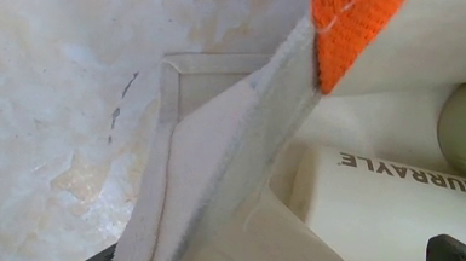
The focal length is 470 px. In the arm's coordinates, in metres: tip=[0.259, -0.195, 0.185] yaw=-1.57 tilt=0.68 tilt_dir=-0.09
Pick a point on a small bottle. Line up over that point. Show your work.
Small bottle: pixel (373, 209)
Going straight down, the gripper lands at: (275, 169)
Gap right in the picture ≈ 0.052 m
Gap up in the picture ≈ -0.015 m
Picture right, in the arm's axes = (cos(yaw), sin(yaw)) = (cos(-1.57), sin(-1.57)) = (0.001, -1.000)
Picture up, in the arm's axes = (-sin(yaw), cos(yaw)) = (1.000, 0.001)
Move = gap right × picture right + gap up × picture up = 0.052 × (0.001, -1.000) + (-0.015) × (1.000, 0.001) = (-0.015, -0.052) m
Target = tip + move = (0.259, -0.195) + (-0.015, -0.052) = (0.244, -0.247) m
Length of the move = √((-0.015)² + (-0.052)²) = 0.054 m
Lined up to begin with (within 0.02 m)? 0.054 ≥ 0.02, so no
